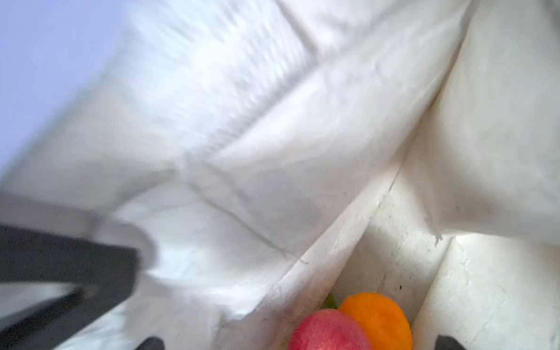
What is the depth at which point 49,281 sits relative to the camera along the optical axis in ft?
0.304

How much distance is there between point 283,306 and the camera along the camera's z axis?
0.696 ft

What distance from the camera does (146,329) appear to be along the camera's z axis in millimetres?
134

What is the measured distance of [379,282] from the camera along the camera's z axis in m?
0.291

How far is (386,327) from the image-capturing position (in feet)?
0.765
